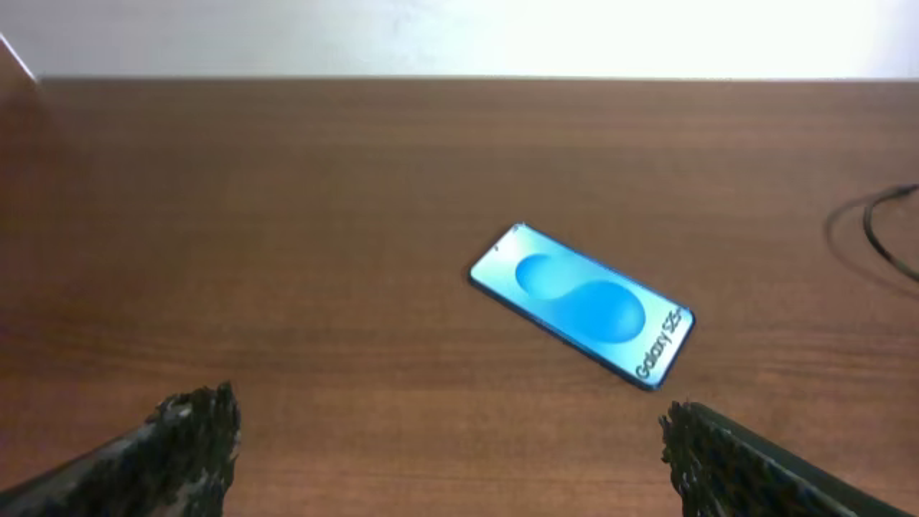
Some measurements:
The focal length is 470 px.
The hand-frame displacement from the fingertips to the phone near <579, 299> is 9 centimeters to the right, 11 centimeters down and 23 centimeters forward.
